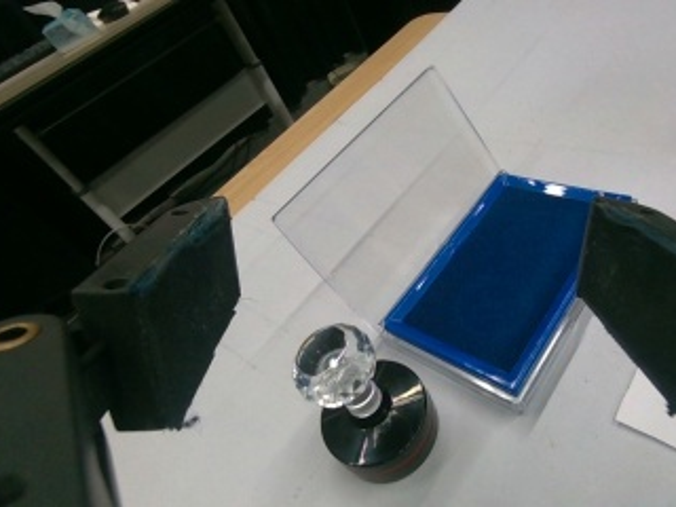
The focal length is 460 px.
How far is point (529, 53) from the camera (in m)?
0.432
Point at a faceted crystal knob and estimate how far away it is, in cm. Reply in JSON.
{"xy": [336, 353], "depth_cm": 17.7}
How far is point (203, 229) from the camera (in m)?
0.088
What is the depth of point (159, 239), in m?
0.082
